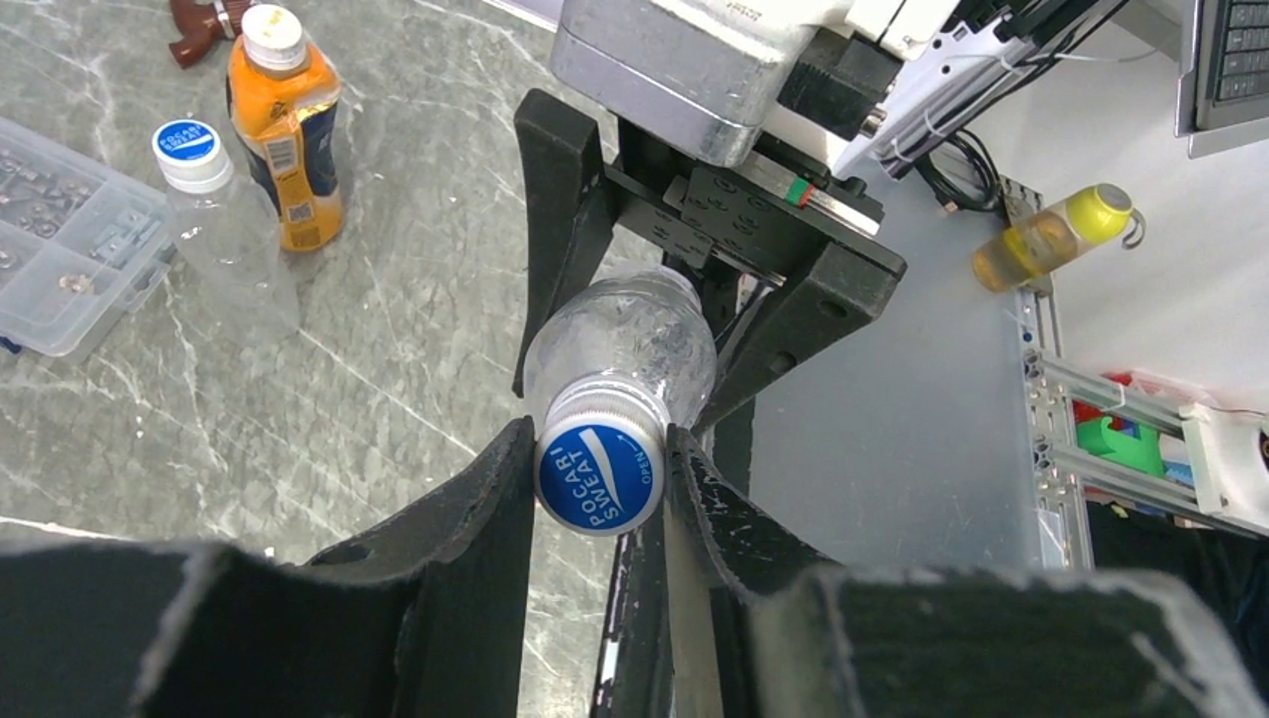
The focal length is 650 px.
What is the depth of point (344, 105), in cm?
59.4
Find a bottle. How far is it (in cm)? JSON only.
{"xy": [283, 81], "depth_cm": 37.2}
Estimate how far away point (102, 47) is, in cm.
52.9
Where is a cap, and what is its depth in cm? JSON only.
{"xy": [196, 163], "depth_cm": 32.0}
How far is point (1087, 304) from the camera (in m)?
1.505
